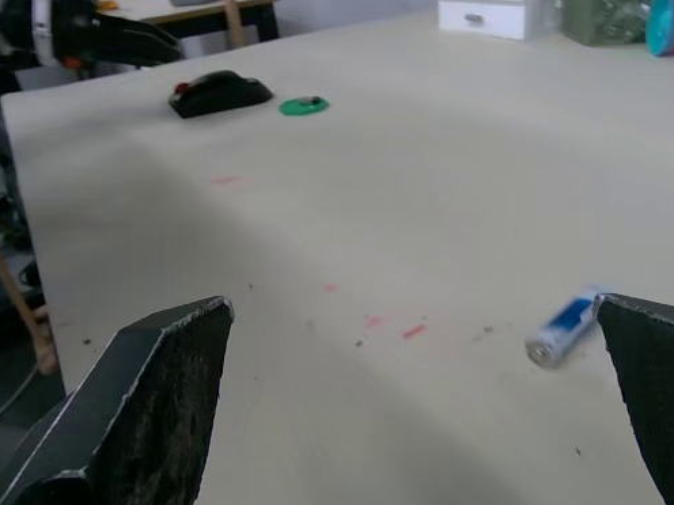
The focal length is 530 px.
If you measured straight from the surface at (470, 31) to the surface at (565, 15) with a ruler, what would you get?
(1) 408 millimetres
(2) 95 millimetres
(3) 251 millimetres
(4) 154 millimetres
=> (4)
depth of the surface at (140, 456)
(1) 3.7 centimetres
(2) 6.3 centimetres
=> (2)
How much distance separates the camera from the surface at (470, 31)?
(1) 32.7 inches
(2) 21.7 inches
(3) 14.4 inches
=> (1)
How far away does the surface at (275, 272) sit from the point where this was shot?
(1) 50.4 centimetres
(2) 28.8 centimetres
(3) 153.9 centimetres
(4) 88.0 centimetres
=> (2)
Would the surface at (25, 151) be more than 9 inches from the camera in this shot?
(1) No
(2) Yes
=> (2)
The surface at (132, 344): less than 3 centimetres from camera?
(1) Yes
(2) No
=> (2)
